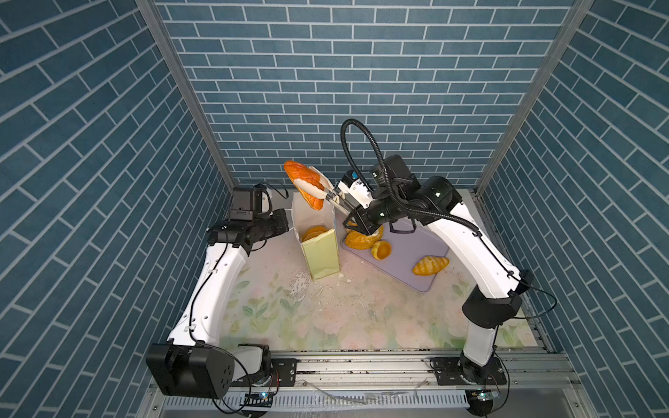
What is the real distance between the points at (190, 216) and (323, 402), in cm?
75.2
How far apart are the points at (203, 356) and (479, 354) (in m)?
0.594
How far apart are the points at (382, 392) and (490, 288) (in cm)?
48.3
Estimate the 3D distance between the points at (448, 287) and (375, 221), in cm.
53.2
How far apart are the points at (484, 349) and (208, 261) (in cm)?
62.8
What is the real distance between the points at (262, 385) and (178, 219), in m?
0.590
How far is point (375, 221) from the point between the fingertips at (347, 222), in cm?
11.4
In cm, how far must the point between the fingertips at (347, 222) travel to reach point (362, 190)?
12.4
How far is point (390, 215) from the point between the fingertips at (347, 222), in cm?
15.7
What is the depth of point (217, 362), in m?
0.411
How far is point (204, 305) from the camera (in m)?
0.426
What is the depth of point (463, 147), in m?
1.106
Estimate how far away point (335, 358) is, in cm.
78.8
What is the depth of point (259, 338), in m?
0.821
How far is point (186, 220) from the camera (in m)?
0.915
